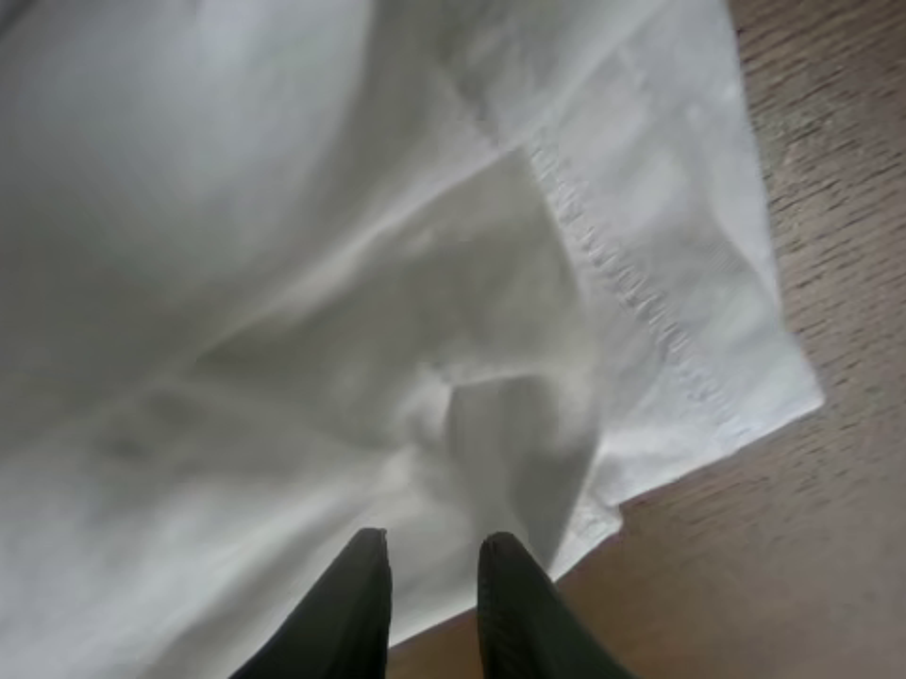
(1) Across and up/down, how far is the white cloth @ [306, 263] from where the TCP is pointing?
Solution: Left by 0.8 inches / up by 1.7 inches
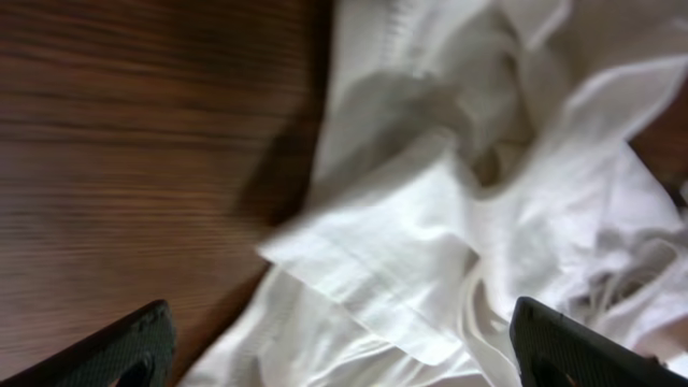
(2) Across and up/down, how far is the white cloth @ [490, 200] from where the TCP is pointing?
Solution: Right by 2.6 inches / up by 0.0 inches
